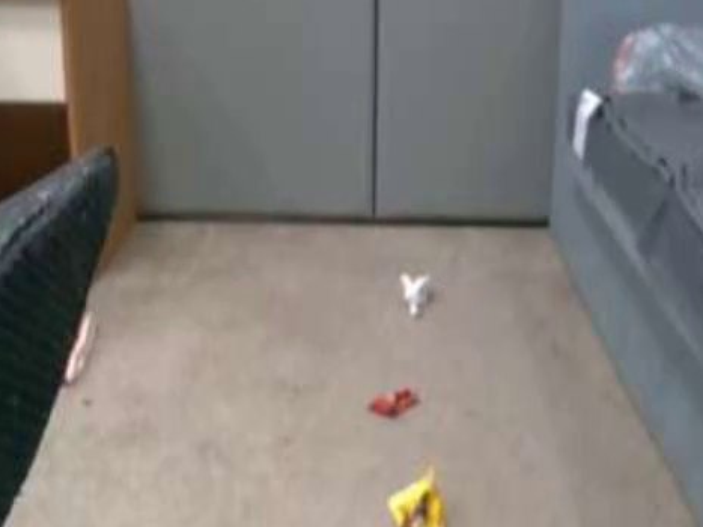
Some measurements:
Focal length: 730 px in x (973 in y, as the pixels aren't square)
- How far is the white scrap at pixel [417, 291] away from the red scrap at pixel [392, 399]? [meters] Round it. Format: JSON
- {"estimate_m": 0.3}
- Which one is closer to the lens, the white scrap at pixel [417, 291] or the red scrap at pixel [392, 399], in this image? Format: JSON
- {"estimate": "red scrap"}
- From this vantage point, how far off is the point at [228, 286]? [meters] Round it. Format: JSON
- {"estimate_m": 1.5}
